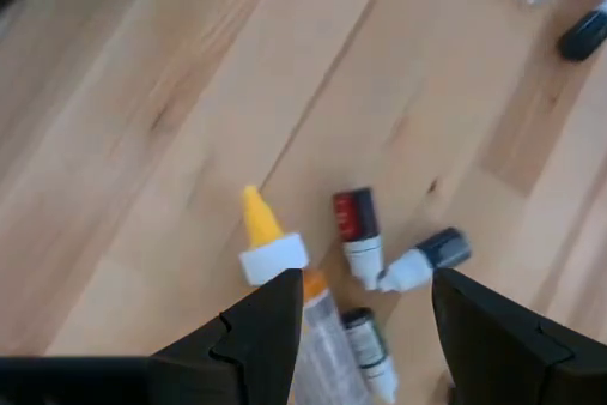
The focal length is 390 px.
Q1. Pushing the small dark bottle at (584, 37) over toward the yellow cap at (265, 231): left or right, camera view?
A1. Left.

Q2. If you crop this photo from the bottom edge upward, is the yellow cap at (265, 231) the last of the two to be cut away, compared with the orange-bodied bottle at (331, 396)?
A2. Yes.

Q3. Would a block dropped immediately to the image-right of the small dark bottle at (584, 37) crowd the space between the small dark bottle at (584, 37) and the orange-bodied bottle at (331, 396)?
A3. No.

